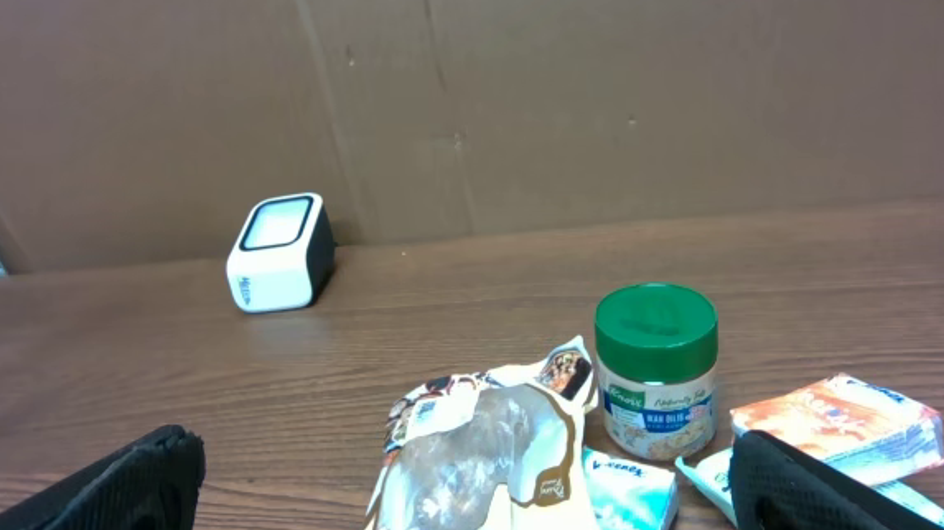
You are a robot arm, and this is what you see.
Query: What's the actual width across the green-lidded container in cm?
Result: 5.9
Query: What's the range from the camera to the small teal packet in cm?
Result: 26.0
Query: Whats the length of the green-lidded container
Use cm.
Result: 9.9
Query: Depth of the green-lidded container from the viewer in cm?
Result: 29.1
